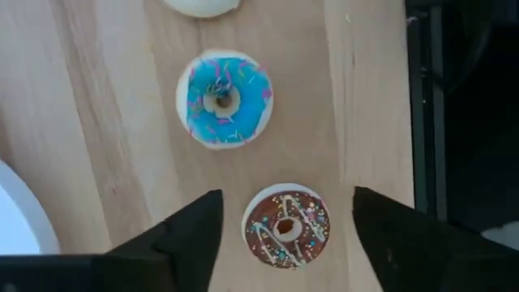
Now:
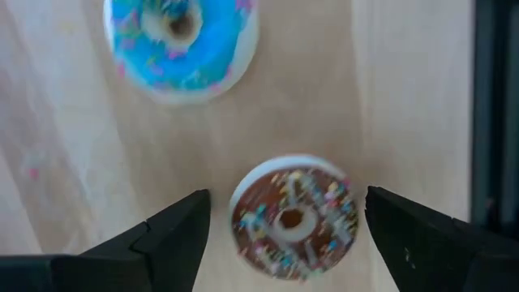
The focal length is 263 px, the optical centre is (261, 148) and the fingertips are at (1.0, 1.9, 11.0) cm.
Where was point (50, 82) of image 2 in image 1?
[133, 131]
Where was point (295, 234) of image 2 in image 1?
[288, 236]
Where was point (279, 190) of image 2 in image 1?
[277, 206]
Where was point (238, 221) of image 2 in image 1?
[250, 227]
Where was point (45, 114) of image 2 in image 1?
[127, 153]
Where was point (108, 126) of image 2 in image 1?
[168, 159]
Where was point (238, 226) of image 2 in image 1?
[250, 230]
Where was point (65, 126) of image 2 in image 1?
[139, 159]
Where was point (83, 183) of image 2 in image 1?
[147, 197]
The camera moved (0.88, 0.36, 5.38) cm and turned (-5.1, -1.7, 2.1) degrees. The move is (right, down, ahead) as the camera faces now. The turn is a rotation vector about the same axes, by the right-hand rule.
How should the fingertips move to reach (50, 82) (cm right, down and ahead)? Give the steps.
Match in image 1: (133, 131)
Lens distortion: small
Corrected for the turn = (133, 131) rotated by (5.1, 1.7, -2.1) degrees = (140, 112)
Shift in x = 140 - 50 = 90 px
Pixels from centre = 140 - 261 = -121 px
Depth = (focal length · move right - pixels from centre · move ahead) / shift = (263 · 0.88 - (-121) · 5.38) / 90 = (231.44 - (-650.98)) / 90 = 882.42 / 90 = 9.8 cm
Right of the camera = (x - centre x) · depth / focal length = (50 - 261) · 9.8 / 263 = -7.9 cm
Down from the camera = (y - centre y) · depth / focal length = (82 - 148) · 9.8 / 263 = -2.5 cm
Offset = (right, down, depth) - fingertips = (-7.9, -2.5, 9.8) - (1.0, 1.9, 11.0) = (-8.9, -4.4, -1.2) cm
Between the fingers? no
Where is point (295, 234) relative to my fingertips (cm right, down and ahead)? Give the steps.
Match in image 1: (288, 236)
Lens distortion: small
Corrected for the turn = (288, 236) rotated by (5.1, 1.7, -2.1) degrees = (298, 210)
Shift in y = 210 - 234 = -24 px
Pixels from centre = 210 - 148 = 62 px
Depth = (focal length · move down - pixels from centre · move ahead) / shift = (263 · 0.36 - 62 · 5.38) / (-24) = (94.68 - 333.56) / (-24) = -238.88 / (-24) = 10.0 cm
Right of the camera = (x - centre x) · depth / focal length = (295 - 261) · 10.0 / 263 = 1.3 cm
Down from the camera = (y - centre y) · depth / focal length = (234 - 148) · 10.0 / 263 = 3.3 cm
Offset = (right, down, depth) - fingertips = (1.3, 3.3, 10.0) - (1.0, 1.9, 11.0) = (0.3, 1.4, -1.0) cm
Between the fingers? yes
